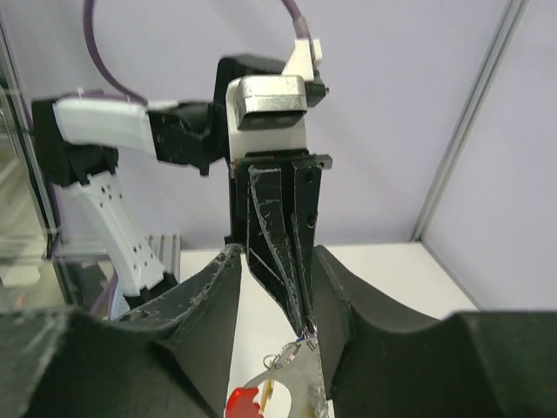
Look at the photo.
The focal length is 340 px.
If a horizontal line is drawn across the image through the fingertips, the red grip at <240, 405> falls below it.
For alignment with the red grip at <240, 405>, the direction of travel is left.
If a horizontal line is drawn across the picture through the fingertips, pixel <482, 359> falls below it.
